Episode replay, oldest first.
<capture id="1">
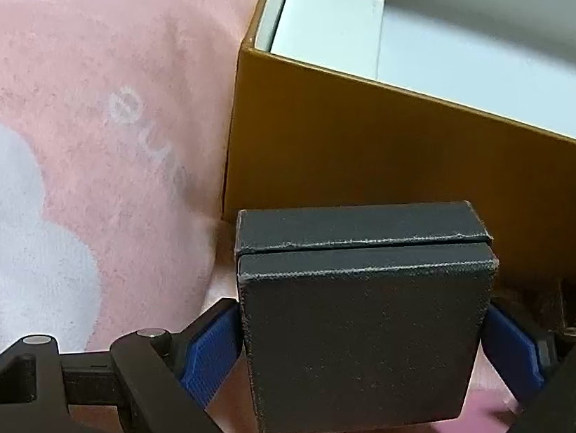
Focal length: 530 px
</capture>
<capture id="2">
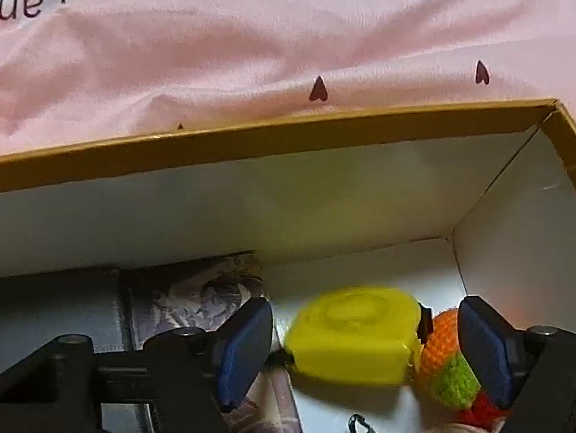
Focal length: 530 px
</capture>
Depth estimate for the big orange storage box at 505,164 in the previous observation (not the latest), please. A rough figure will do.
0.18m
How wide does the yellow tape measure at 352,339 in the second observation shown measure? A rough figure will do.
0.05m
